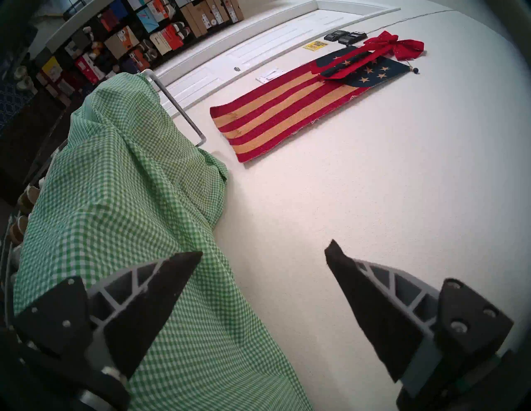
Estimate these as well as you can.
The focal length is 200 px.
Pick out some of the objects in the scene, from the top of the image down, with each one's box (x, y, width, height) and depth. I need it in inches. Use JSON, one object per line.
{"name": "red ribbon bow", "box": [312, 31, 112, 48], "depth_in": 27.6}
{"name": "yellow sticker", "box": [303, 40, 25, 11], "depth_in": 36.0}
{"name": "american flag", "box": [210, 47, 199, 115], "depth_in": 27.7}

